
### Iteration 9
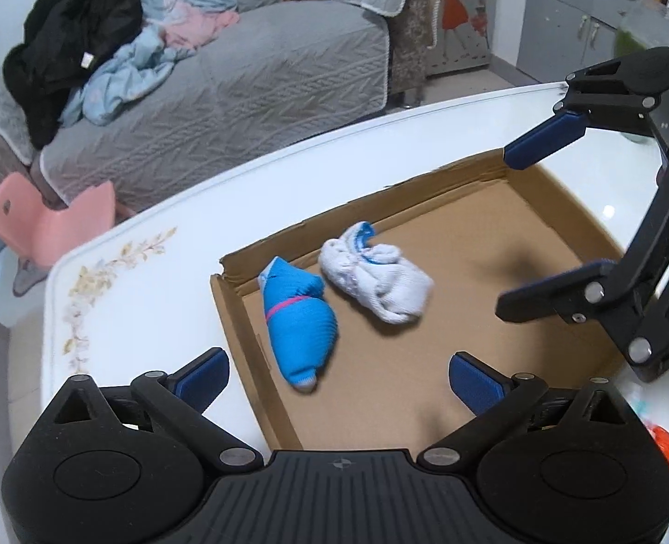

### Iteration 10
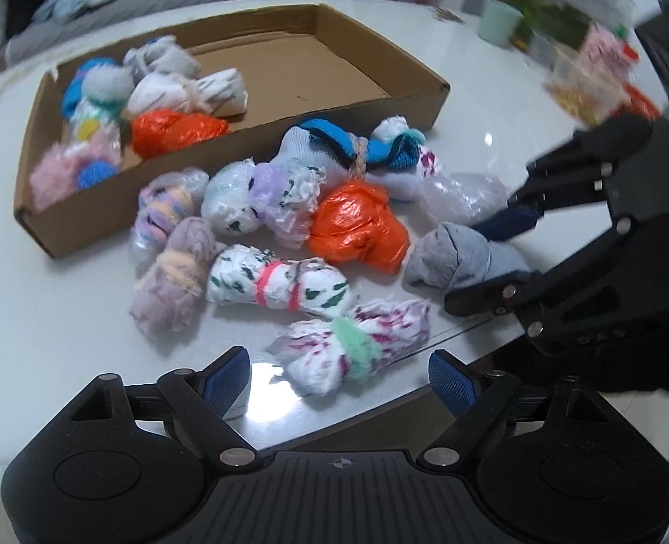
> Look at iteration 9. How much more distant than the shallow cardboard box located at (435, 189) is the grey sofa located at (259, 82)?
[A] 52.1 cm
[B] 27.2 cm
A
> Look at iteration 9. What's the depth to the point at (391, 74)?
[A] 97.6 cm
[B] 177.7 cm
A

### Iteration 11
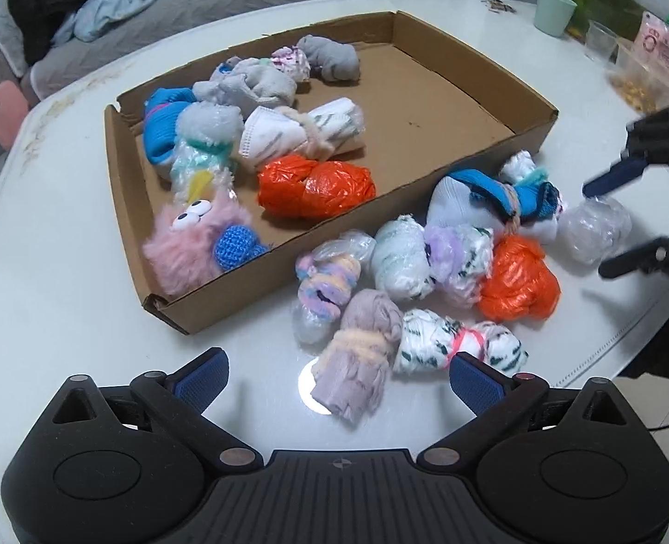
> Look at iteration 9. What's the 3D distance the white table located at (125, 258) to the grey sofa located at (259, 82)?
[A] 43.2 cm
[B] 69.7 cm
B
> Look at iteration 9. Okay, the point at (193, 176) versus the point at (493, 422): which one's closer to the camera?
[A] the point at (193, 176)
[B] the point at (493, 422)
B
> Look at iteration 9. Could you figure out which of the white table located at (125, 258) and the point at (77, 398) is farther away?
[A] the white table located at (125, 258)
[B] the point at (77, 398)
A
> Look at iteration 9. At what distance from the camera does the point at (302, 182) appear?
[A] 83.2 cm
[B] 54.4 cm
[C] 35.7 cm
C
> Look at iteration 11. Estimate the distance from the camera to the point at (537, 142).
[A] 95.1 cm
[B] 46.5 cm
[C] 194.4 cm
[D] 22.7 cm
D
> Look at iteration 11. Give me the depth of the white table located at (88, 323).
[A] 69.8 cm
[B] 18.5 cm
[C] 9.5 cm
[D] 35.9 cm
B
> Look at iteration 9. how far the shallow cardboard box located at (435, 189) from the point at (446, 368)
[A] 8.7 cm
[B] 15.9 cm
B
